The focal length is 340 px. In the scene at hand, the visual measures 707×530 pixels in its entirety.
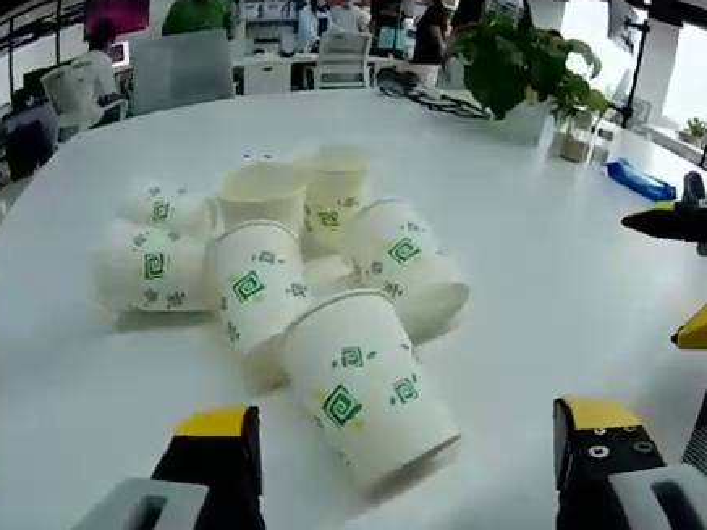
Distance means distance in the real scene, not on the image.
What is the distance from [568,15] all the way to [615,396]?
658.6 centimetres

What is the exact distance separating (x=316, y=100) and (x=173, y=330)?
0.83 m

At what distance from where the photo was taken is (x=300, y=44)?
339.6 centimetres

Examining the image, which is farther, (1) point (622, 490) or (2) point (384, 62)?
(2) point (384, 62)

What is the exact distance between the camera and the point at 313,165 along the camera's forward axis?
0.27 metres

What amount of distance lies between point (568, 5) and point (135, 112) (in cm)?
647.7

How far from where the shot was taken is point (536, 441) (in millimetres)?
166

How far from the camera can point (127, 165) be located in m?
0.49

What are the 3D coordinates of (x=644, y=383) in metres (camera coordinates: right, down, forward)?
(0.222, 0.100, 0.183)

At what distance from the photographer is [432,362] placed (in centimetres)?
21.9

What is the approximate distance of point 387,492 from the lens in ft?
0.49

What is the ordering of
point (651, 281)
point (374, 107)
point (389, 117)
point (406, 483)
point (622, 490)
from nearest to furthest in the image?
point (622, 490), point (406, 483), point (651, 281), point (389, 117), point (374, 107)

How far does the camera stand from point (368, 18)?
3.46 m

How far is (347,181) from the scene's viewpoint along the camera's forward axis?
0.27 meters

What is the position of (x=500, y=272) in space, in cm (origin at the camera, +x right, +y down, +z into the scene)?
(13.6, 0.8, 29.8)

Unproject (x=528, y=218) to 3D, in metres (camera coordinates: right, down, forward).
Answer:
(0.217, -0.057, 0.384)

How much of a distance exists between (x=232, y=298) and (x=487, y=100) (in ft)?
2.32

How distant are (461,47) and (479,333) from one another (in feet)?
2.30

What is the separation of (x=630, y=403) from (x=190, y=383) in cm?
30.8

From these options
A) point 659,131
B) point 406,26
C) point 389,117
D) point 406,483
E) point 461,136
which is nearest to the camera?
point 406,483

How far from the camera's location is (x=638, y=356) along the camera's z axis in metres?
0.21

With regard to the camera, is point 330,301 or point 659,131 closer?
point 330,301

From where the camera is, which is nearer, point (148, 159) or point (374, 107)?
point (148, 159)
